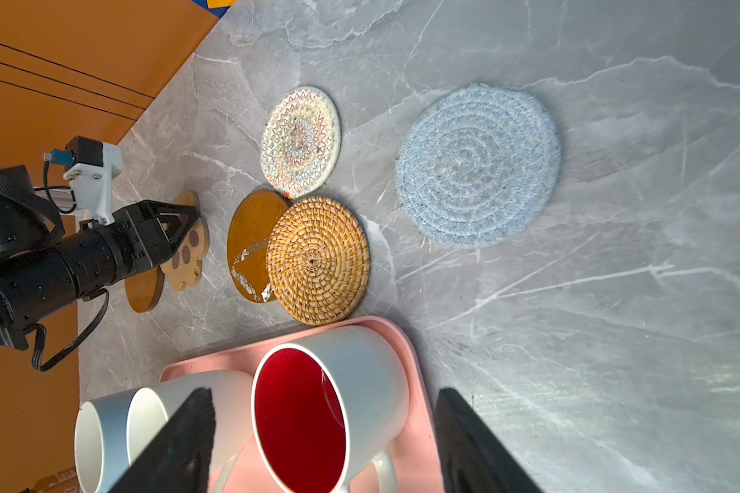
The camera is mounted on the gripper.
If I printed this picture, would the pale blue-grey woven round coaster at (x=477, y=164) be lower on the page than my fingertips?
No.
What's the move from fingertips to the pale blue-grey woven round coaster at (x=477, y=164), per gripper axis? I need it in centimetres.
The move that takes the tool tip to the pale blue-grey woven round coaster at (x=477, y=164), in its own frame, is 10.4 cm to the right, 1.0 cm up and 15.8 cm forward.
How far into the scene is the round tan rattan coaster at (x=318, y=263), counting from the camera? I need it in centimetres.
Seen from the camera, the round tan rattan coaster at (x=318, y=263) lies at a depth of 30.3 cm.
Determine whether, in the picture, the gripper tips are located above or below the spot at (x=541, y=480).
The gripper tips appear above the spot at (x=541, y=480) in the picture.
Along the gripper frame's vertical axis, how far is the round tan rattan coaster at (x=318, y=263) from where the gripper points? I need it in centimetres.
The gripper's vertical error to the round tan rattan coaster at (x=318, y=263), expressed in its own frame, is 8.8 cm down.
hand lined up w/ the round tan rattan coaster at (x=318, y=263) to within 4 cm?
no
